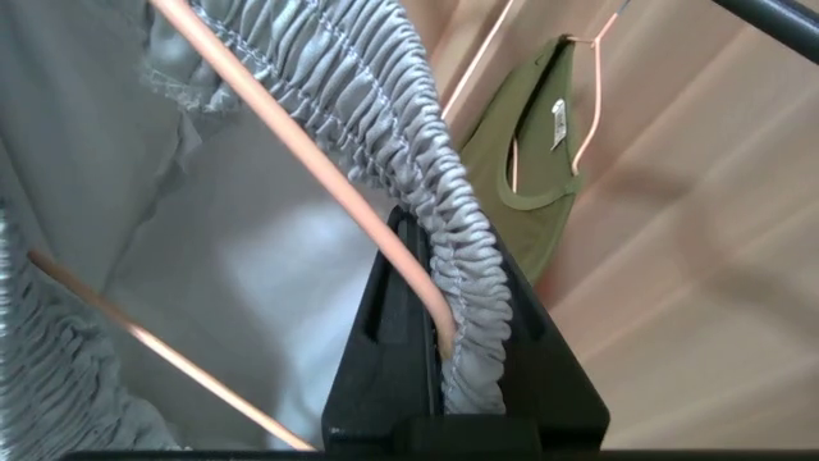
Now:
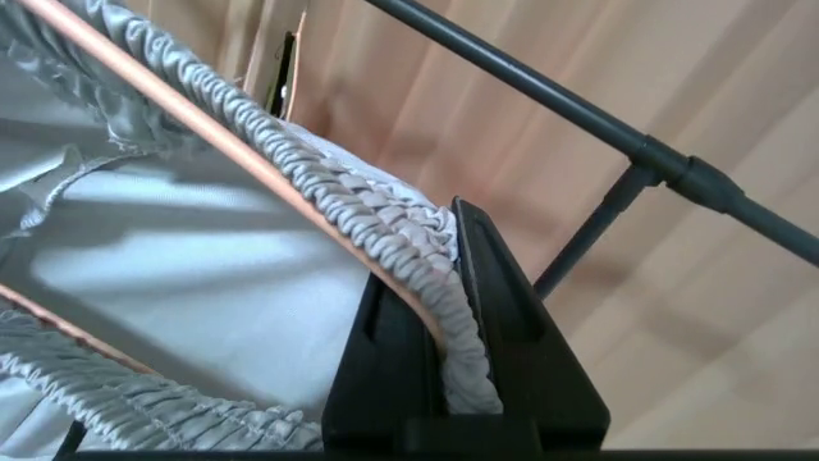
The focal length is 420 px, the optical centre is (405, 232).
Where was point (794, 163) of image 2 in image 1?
out of view
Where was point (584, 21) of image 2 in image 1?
out of view
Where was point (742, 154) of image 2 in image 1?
out of view
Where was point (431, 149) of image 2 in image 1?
[700, 205]
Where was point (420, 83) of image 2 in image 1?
[717, 125]
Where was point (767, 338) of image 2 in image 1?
out of view
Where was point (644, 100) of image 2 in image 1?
out of view
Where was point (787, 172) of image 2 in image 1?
out of view
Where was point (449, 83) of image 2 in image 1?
[764, 132]
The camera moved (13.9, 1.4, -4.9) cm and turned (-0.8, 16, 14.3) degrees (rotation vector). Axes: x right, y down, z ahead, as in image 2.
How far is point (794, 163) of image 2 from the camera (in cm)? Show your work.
Same point in image 1: out of view, so can't triangulate
Depth by eye ~ 46.8 cm
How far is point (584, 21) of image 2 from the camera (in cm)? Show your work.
Same point in image 1: out of view, so can't triangulate
Depth by eye ~ 45.7 cm
